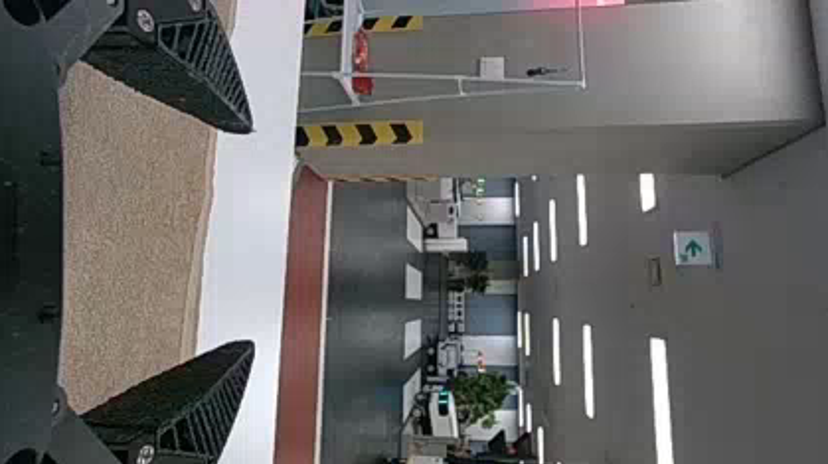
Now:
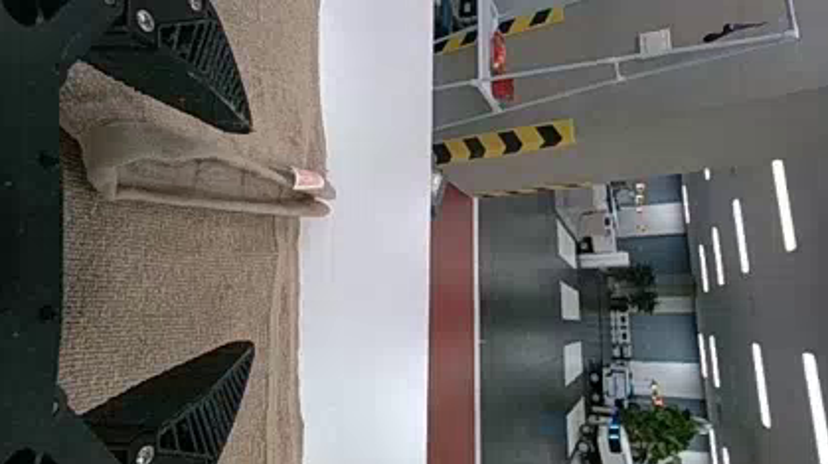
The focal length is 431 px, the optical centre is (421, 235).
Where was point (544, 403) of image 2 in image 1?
[383, 375]
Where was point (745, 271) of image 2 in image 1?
[553, 260]
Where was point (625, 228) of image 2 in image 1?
[466, 216]
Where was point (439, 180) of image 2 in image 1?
[296, 163]
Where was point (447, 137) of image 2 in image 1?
[307, 121]
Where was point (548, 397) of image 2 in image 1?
[388, 370]
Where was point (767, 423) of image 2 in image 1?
[557, 382]
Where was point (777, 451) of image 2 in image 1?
[563, 404]
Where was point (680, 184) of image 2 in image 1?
[514, 181]
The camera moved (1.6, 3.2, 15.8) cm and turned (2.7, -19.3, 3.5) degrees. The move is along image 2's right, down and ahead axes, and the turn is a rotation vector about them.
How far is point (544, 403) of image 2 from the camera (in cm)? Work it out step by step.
Same point in image 1: (383, 375)
Lens distortion: small
Corrected for the turn = (383, 375) rotated by (-2.7, 19.3, -3.5) degrees = (541, 400)
Shift in x = 541 - 544 = -3 px, too small to triangulate
Estimated depth: about 465.8 cm
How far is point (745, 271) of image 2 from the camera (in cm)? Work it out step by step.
Same point in image 1: (553, 260)
Lens distortion: small
Corrected for the turn = (553, 260) rotated by (-2.7, 19.3, -3.5) degrees = (741, 273)
Shift in x = 741 - 745 = -4 px, too small to triangulate
Estimated depth: about 694.4 cm
